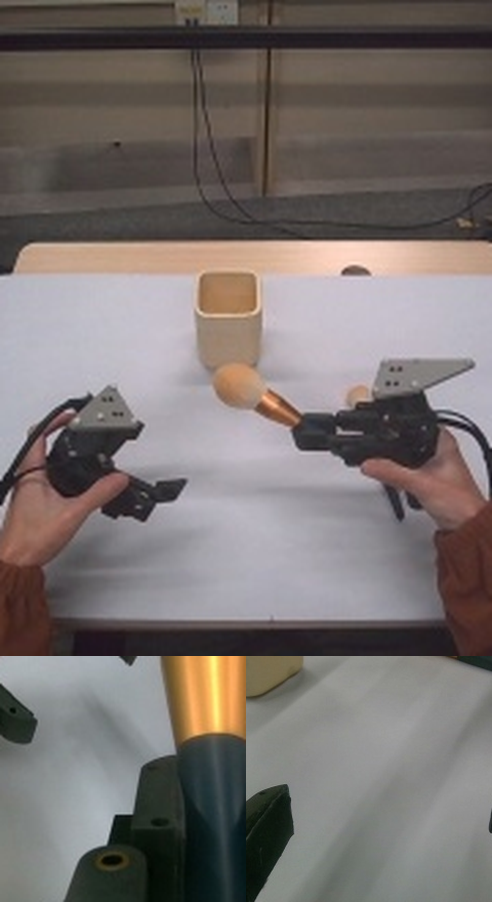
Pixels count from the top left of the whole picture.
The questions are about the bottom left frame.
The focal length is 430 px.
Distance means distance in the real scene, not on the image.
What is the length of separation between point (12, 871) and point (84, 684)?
0.192m

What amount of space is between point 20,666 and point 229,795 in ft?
1.335

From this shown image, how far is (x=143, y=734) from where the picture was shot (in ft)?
0.997

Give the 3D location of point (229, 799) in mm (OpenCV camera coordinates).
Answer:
(19, 4, 77)

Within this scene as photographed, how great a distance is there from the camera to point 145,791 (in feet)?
0.270

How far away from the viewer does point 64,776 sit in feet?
0.965

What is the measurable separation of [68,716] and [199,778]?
0.280 meters

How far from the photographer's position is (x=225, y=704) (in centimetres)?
8.2

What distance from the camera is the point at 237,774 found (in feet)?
0.257

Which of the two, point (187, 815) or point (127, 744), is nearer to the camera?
point (187, 815)

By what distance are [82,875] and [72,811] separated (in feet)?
0.663

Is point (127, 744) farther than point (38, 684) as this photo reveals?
No

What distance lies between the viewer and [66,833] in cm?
25.4

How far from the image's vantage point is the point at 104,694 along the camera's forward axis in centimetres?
36.0

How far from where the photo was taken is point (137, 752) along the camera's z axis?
29.1 cm

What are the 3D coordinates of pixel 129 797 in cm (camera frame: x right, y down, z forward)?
(0.5, 1.1, 26.0)

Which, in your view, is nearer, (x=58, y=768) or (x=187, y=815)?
(x=187, y=815)
